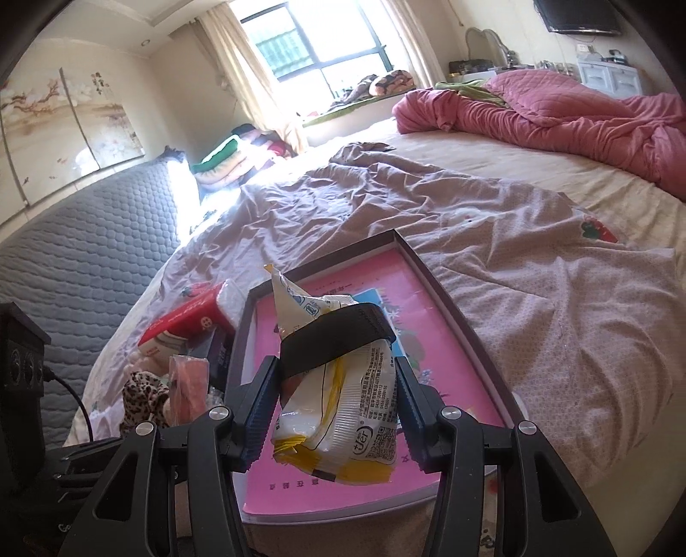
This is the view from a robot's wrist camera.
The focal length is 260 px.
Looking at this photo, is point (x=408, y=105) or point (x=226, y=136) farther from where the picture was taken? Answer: point (x=226, y=136)
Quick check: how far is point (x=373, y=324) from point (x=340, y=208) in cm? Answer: 50.3
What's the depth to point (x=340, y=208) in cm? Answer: 57.2
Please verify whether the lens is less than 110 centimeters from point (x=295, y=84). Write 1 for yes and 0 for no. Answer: 0
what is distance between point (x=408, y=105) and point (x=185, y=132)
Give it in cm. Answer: 245.7
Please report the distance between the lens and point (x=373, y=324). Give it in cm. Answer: 11.2
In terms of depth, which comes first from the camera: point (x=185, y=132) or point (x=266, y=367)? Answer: point (x=266, y=367)
